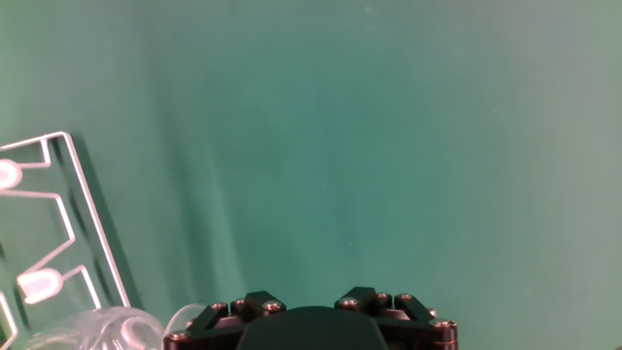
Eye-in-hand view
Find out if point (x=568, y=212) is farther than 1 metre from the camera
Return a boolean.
False

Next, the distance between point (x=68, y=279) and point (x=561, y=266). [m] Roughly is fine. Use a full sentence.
Measured in 3D, the distance from point (x=68, y=279) to point (x=561, y=266) is 0.59 metres.

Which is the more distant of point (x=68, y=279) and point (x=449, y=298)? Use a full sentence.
Of point (x=68, y=279) and point (x=449, y=298), the more distant from the viewpoint is point (x=449, y=298).

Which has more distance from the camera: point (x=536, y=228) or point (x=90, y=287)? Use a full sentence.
Of the two, point (x=90, y=287) and point (x=536, y=228), the farther is point (x=536, y=228).

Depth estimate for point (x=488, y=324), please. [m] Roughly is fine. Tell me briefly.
In camera coordinates, point (x=488, y=324) has a depth of 0.56 metres.

